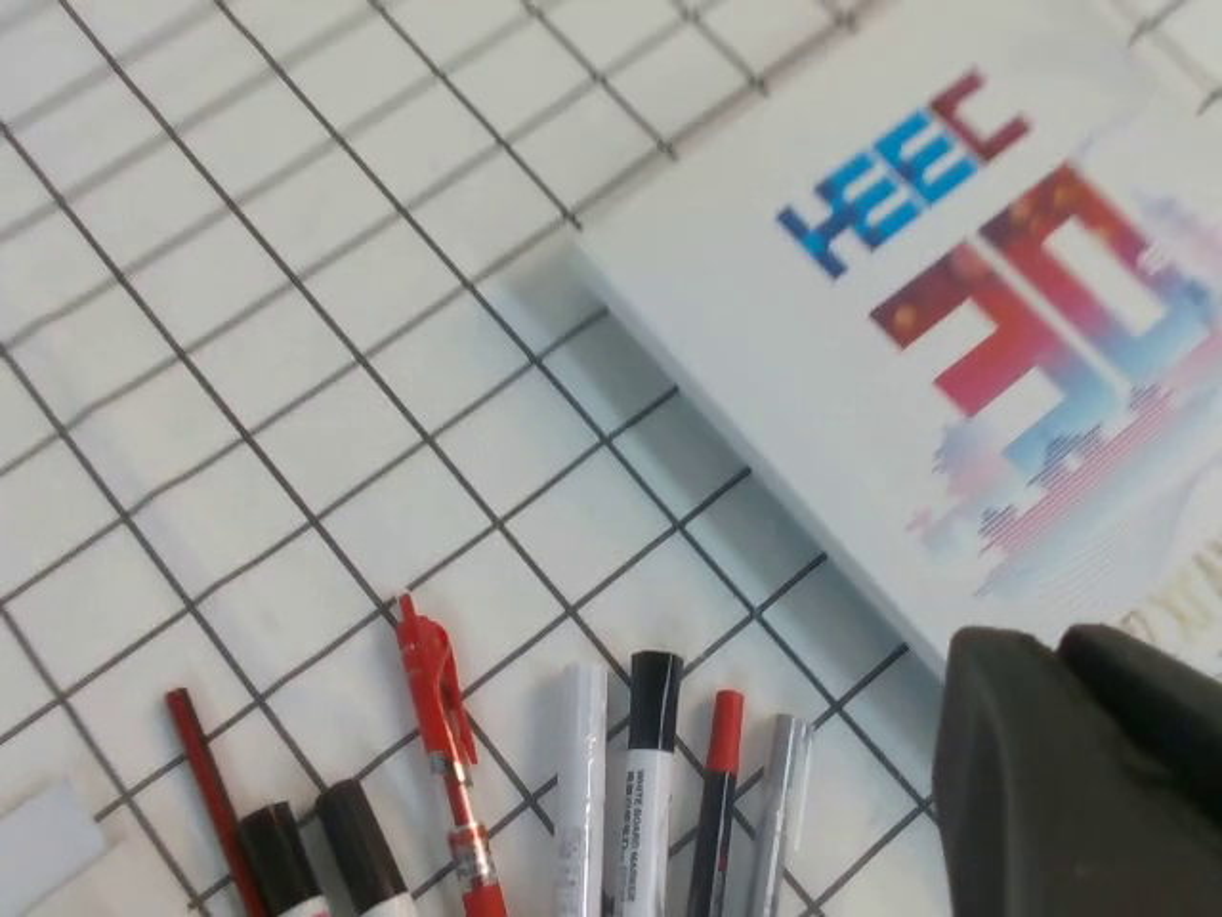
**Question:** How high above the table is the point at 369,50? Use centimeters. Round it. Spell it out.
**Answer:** Zero centimetres.

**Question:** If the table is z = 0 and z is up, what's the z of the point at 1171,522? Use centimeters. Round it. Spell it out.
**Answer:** Three centimetres.

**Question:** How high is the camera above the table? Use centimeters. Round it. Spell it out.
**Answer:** Thirty-seven centimetres.

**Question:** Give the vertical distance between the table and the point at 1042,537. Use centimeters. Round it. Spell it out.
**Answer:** Three centimetres.

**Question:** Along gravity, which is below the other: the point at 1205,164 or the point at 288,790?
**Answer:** The point at 288,790.

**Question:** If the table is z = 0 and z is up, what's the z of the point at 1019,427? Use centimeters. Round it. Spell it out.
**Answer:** Three centimetres.

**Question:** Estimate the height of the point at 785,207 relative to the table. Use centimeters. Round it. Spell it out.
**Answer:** Three centimetres.

